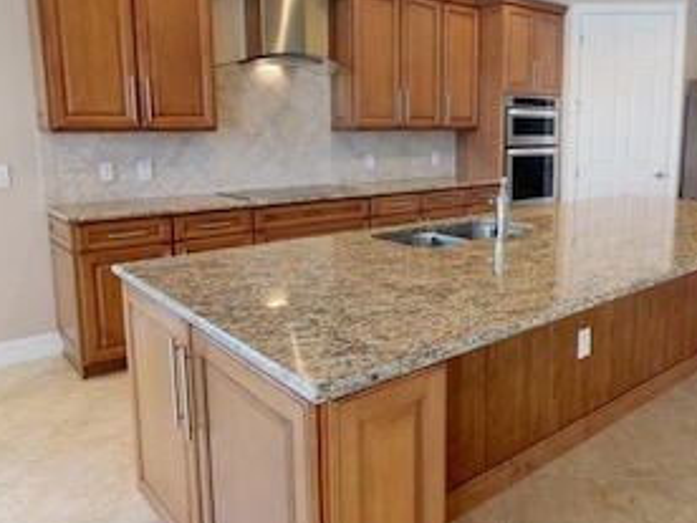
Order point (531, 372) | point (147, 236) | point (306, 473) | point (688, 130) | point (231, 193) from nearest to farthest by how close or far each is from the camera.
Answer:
point (306, 473) < point (531, 372) < point (147, 236) < point (231, 193) < point (688, 130)

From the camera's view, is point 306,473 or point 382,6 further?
point 382,6

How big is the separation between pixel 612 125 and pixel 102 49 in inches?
160

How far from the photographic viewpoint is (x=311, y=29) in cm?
415

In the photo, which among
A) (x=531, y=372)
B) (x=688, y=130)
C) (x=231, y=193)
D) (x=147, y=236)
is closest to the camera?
(x=531, y=372)

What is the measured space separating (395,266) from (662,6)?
4.40m

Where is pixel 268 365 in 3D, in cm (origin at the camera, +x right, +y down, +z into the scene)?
(-14, 19, 124)

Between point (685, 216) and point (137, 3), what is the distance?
310cm

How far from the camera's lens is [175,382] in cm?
170

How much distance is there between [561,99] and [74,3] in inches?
149

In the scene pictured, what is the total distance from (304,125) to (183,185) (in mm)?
971

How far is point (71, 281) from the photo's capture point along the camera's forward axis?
3383 mm

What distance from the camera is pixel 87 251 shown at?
10.8 feet

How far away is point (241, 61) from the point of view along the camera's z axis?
13.4 ft

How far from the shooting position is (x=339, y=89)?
14.7ft

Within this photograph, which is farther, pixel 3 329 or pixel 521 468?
pixel 3 329

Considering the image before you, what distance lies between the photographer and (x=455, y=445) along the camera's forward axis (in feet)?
6.85

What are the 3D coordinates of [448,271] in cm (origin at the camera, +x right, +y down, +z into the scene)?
(32, 3, 188)

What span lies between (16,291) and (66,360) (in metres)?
0.47

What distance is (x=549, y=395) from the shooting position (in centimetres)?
235

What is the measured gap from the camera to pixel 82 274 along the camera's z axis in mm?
3303

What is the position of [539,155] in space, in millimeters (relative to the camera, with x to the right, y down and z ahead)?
(1690, -936, 5074)

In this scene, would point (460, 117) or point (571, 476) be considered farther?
point (460, 117)
